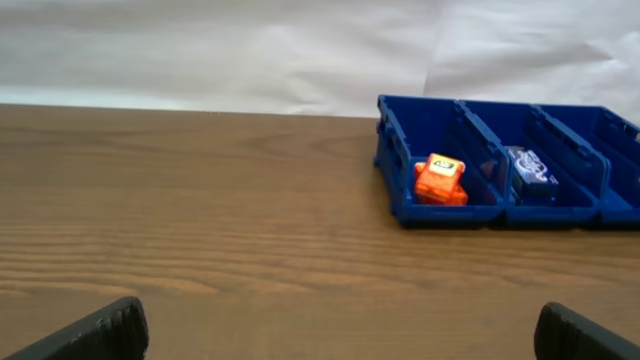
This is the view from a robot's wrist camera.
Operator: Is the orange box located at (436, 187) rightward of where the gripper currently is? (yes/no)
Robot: yes
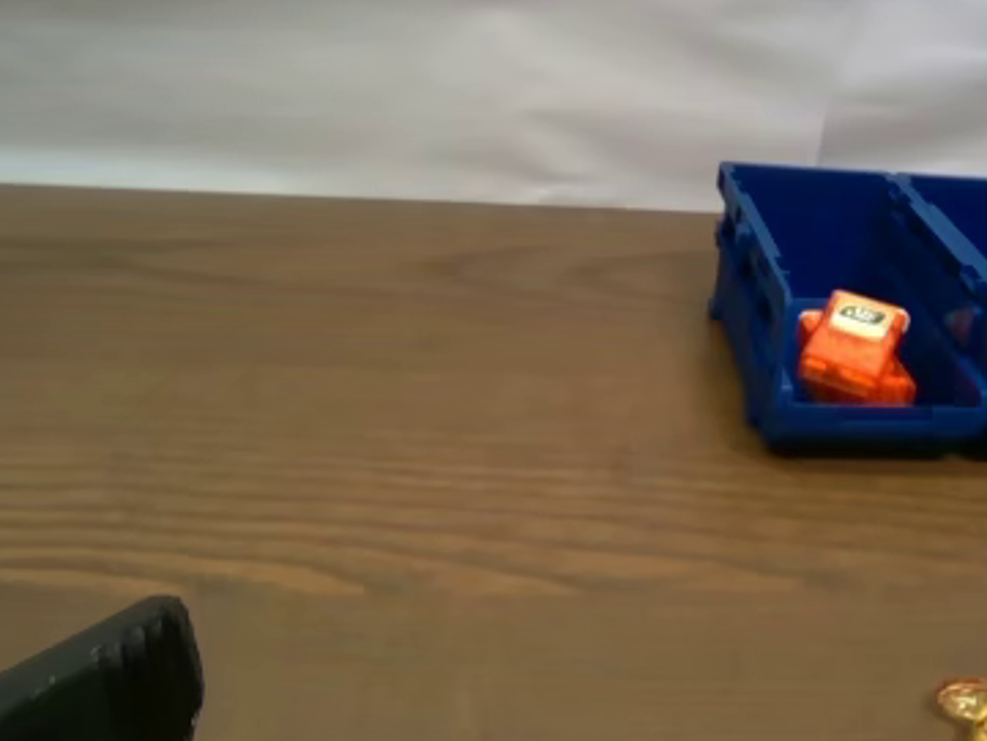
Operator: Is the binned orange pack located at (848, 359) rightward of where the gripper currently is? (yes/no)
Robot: yes
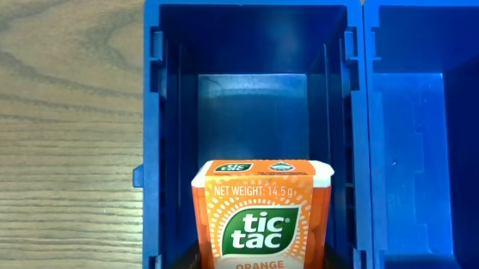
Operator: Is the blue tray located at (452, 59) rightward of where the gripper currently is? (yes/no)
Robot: yes
